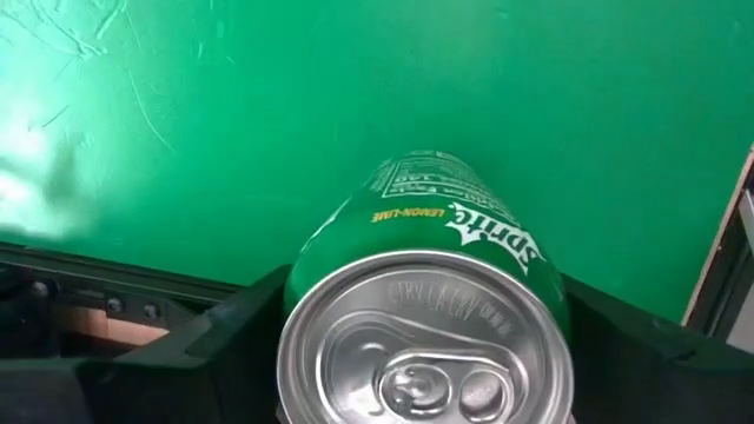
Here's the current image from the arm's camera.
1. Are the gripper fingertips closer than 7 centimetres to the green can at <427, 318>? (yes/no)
Yes.
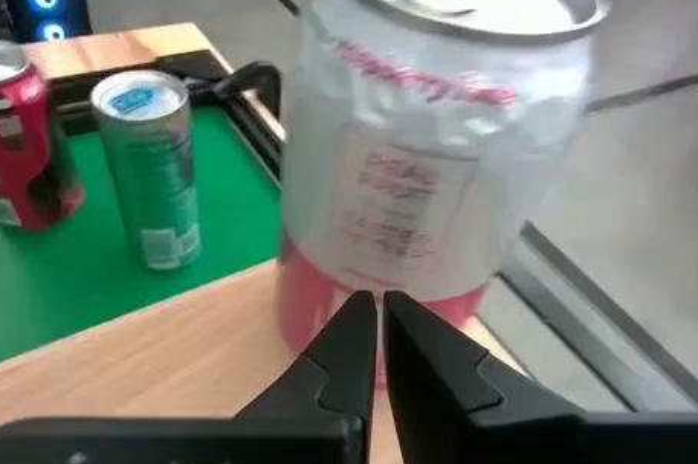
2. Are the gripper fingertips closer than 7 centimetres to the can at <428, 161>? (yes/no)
Yes.
